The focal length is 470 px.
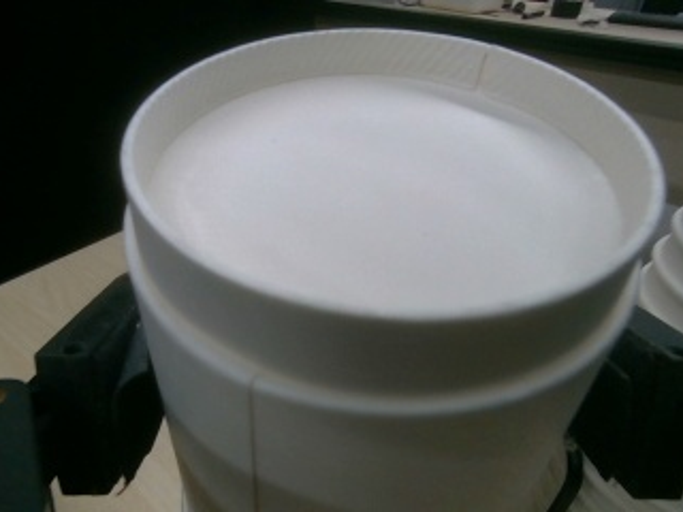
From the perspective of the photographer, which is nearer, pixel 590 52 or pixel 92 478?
pixel 92 478

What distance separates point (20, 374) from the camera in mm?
386

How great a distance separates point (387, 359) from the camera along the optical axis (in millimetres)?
46

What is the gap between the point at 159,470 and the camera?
32.8 centimetres

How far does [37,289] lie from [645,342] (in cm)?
55.5

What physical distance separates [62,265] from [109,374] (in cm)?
53.5

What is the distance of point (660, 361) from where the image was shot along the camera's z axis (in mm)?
70

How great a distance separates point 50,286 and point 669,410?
55.2 cm

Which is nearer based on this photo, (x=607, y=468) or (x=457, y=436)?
(x=457, y=436)

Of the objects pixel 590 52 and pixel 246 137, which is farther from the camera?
pixel 590 52

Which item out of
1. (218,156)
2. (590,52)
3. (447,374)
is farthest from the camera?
(590,52)

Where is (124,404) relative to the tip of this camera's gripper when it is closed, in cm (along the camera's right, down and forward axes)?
(-3.2, 1.6, -4.5)

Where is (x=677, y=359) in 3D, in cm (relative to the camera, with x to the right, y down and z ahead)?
(4.7, 1.5, 6.9)

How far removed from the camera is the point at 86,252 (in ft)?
1.768

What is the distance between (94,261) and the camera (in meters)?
0.527

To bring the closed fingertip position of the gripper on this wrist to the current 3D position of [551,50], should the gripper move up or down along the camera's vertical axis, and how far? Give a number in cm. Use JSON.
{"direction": "up", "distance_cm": 34.9}

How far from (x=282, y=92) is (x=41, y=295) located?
49.9cm

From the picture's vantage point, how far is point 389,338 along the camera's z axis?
4.5cm

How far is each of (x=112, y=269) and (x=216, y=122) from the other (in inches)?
19.77

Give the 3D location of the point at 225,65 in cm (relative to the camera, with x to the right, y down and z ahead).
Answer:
(-2.1, -3.4, 8.1)

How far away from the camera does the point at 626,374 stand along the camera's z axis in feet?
0.244

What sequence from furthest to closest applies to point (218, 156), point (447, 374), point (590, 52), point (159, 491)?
point (590, 52), point (159, 491), point (218, 156), point (447, 374)

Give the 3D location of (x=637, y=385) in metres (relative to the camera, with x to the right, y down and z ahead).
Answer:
(0.044, 0.019, 0.073)

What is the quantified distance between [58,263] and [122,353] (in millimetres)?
540

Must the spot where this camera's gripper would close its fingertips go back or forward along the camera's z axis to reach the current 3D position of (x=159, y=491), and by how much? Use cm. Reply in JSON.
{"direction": "forward", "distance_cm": 20.3}

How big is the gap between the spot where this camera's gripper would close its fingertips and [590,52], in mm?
846

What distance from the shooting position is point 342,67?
92 millimetres
